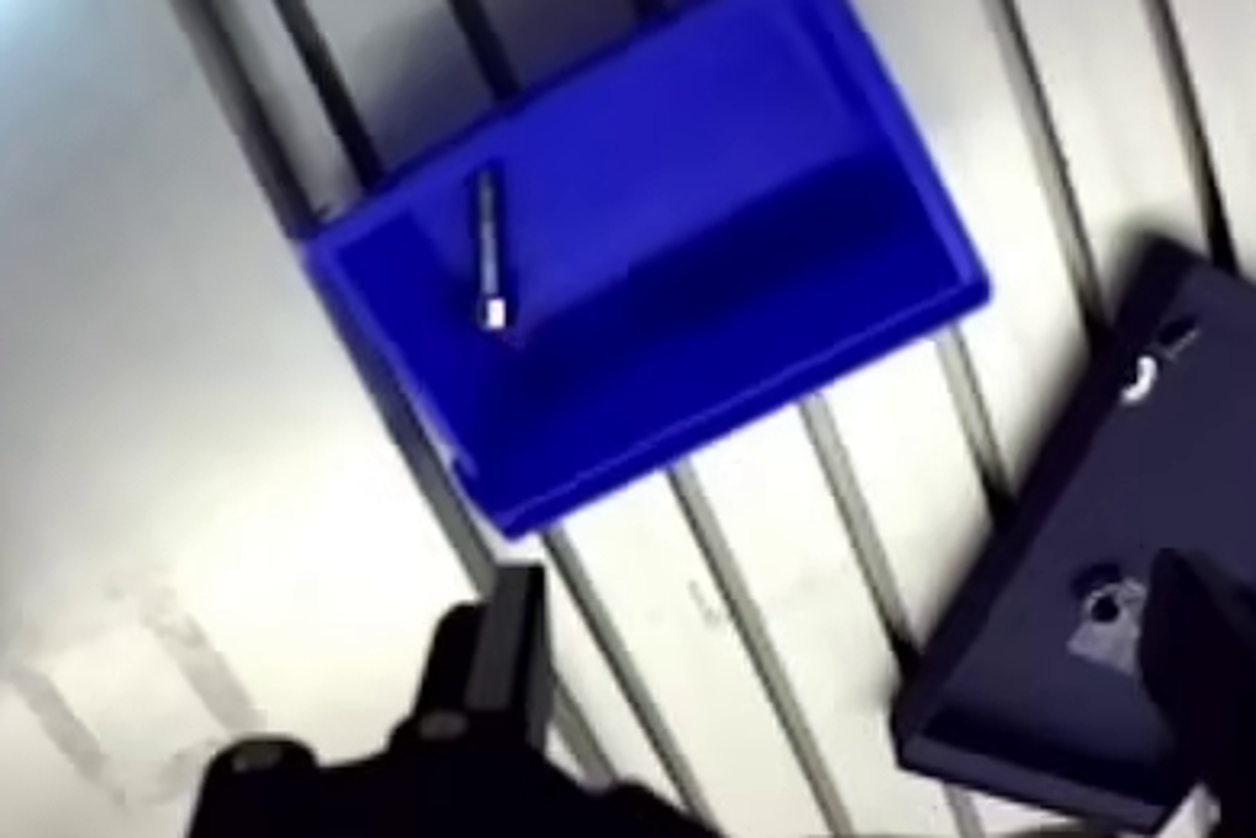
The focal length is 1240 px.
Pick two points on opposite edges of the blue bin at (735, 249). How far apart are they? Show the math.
True span ≈ 10.4 cm
Edge pixels: (550, 84), (733, 428)
Span in pixels = √((733 - 550)² + (428 - 84)²) = 390 px
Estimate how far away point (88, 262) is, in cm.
38.0
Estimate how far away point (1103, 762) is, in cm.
45.9
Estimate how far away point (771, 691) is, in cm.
46.3
